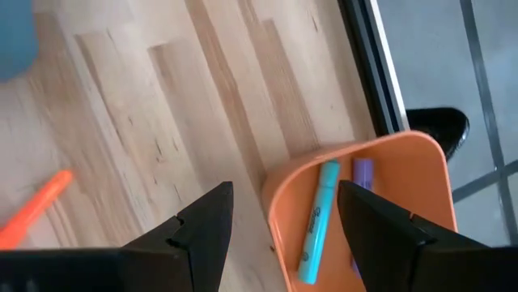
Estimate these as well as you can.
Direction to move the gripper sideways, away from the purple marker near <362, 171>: left.
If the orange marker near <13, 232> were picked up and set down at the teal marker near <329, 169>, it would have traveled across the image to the right.
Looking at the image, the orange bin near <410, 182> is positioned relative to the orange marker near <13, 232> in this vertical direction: up.
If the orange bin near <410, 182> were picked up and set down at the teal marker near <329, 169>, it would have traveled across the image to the left.
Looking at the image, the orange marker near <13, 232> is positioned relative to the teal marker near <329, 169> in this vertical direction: down.
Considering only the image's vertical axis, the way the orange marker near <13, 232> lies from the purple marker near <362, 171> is down.
